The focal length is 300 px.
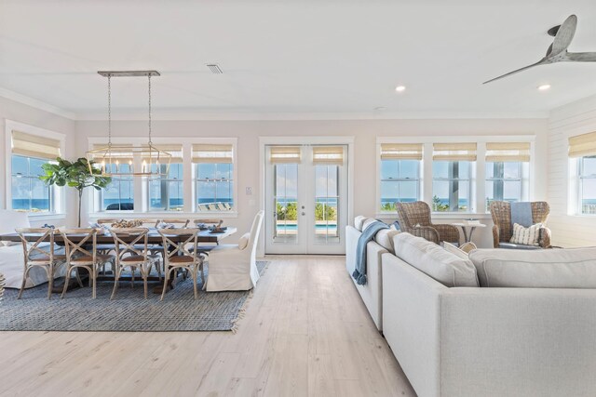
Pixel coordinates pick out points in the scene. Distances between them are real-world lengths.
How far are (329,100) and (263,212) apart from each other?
2.21 m

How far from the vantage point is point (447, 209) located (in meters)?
5.93

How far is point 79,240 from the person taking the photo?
3752mm

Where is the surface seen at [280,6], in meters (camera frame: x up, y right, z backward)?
(1.61, -0.14, -2.54)

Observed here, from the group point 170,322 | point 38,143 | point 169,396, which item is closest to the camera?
point 169,396

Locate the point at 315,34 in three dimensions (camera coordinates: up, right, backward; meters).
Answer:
(1.62, 0.17, -2.99)

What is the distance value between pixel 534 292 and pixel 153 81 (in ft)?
15.4

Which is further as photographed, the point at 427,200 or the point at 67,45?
the point at 427,200

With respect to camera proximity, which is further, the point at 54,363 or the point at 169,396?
the point at 54,363

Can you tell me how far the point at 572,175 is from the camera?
205 inches

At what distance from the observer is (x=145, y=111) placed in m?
5.72

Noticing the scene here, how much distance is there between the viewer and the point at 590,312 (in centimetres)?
146

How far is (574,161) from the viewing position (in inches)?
205

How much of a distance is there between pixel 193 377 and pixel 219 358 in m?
0.27

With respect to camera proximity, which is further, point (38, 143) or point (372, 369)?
point (38, 143)

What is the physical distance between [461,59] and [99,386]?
15.1 ft

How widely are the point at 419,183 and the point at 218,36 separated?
454cm

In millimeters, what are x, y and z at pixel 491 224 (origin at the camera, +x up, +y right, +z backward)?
(-500, 3702, -5801)

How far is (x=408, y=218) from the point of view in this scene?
17.5ft

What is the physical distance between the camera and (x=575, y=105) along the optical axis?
5.10 metres

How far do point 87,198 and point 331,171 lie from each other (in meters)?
4.87

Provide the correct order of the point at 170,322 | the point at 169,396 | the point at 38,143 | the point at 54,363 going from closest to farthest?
the point at 169,396 < the point at 54,363 < the point at 170,322 < the point at 38,143

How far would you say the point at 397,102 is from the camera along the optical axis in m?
5.18
